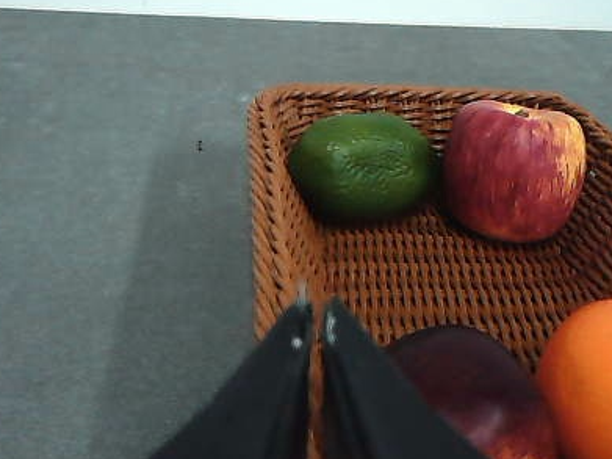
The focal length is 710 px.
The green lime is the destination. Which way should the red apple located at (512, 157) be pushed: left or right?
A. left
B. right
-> A. left
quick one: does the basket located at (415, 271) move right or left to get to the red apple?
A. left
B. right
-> B. right
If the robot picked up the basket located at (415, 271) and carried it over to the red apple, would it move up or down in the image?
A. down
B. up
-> B. up
